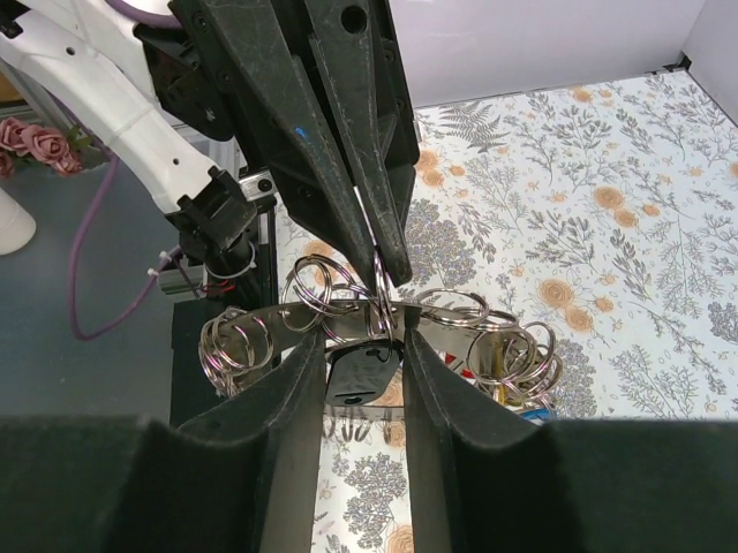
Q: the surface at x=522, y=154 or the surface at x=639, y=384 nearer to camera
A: The surface at x=639, y=384
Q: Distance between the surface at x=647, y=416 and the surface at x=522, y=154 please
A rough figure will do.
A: 40 cm
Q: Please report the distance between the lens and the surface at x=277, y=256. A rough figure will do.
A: 60 cm
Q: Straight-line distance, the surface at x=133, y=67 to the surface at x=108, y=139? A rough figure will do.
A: 16 cm
